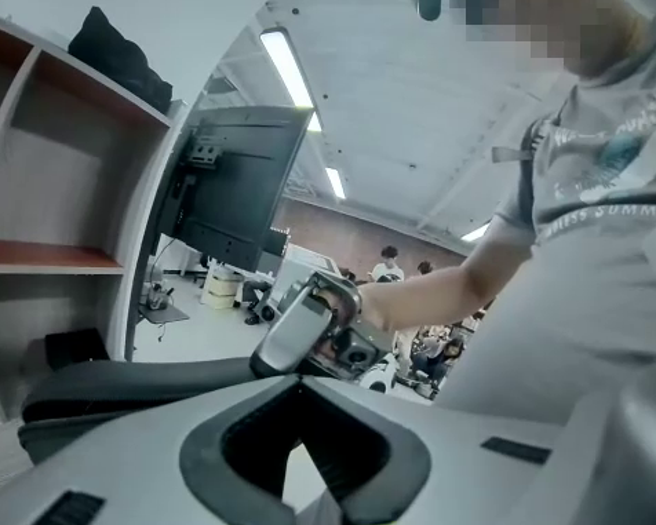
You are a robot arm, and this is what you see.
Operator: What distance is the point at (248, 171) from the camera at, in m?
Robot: approximately 0.755 m
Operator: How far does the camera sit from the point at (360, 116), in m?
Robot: approximately 2.226 m
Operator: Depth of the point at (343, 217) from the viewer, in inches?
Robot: approximately 188.0 in
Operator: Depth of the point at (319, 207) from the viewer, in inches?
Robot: approximately 190.5 in
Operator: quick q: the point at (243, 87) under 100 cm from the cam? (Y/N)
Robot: N
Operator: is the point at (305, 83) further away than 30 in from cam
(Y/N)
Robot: Y
